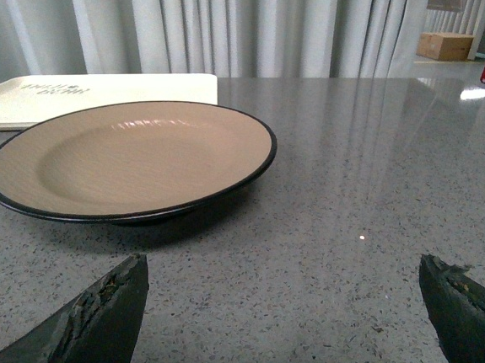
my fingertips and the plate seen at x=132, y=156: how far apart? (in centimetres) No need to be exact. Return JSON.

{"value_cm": 26}

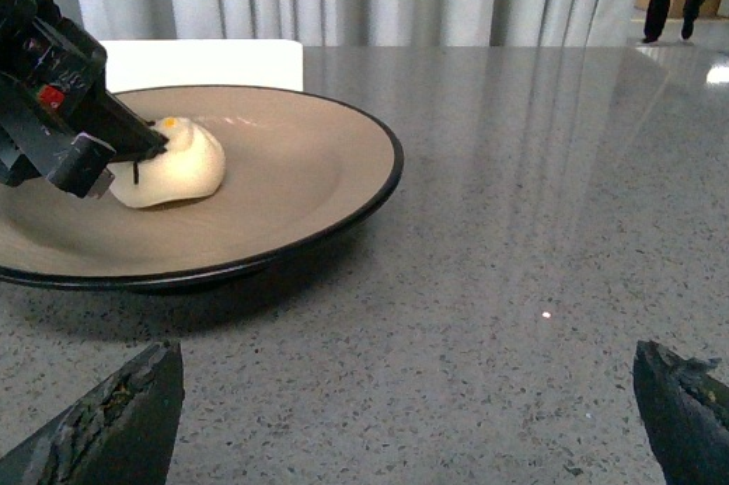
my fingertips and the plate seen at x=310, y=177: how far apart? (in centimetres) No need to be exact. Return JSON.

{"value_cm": 21}

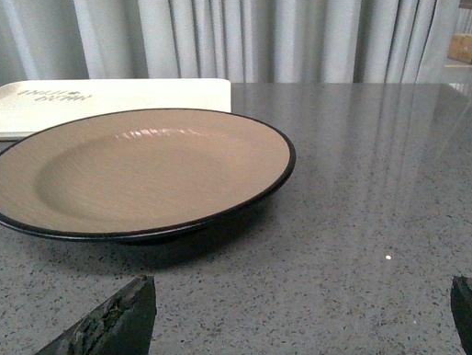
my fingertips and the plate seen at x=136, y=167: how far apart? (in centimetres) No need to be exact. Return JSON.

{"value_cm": 26}

